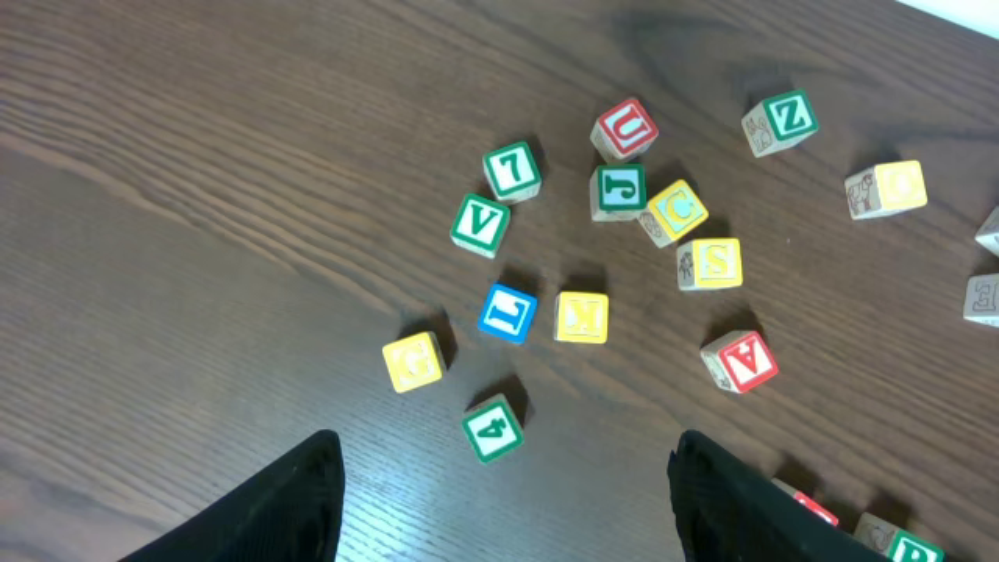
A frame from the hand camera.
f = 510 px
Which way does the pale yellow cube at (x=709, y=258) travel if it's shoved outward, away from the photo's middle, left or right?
Right.

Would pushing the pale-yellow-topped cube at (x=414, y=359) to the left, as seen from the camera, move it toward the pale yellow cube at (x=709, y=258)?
No.

